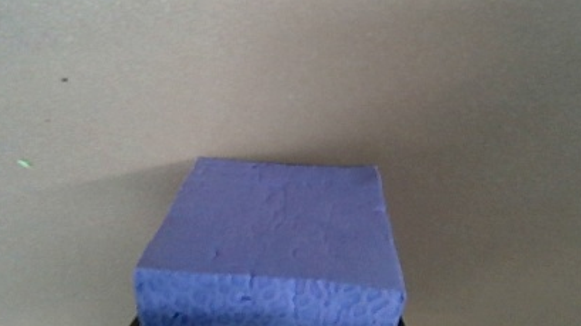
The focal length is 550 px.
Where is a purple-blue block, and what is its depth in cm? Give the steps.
Position in the image: (269, 279)
Endpoints: (138, 306), (399, 318)
Span in pixels = √((399 − 138)² + (318 − 306)²) = 261 px
Actual span ≈ 5.8 cm
Depth = focal length × actual span ÷ span in pixels = 550 × 5.8 ÷ 261 = 12.2 cm
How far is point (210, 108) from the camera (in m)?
0.17
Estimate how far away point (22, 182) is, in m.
0.18
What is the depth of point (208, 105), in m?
0.17
